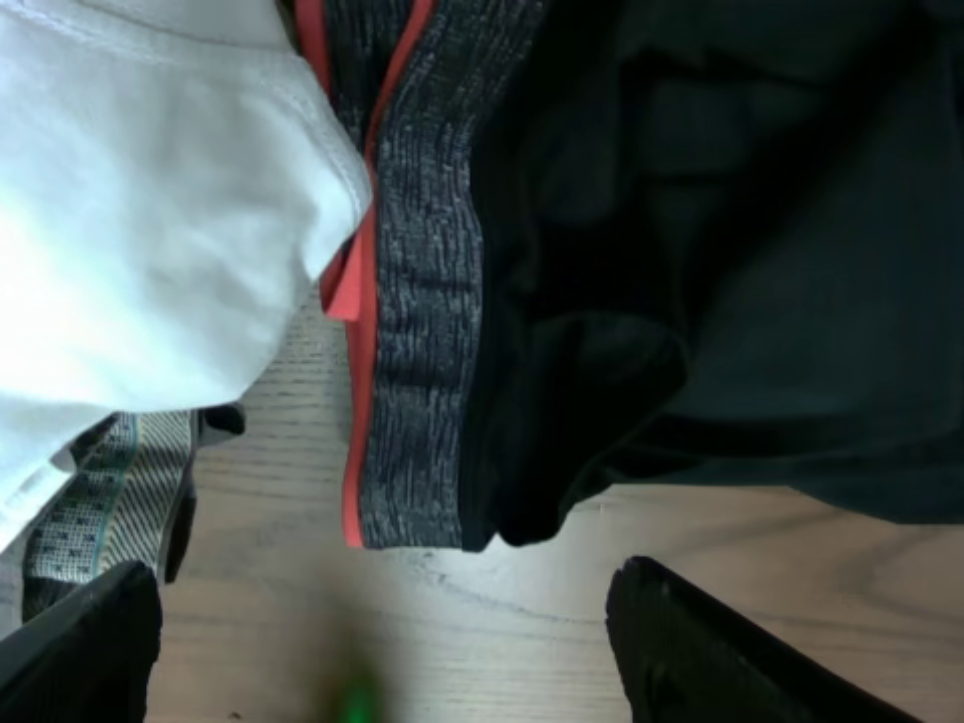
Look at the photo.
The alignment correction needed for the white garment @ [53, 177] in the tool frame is 6.6 centimetres left and 4.8 centimetres up.
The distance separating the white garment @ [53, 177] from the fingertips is 10.3 centimetres.
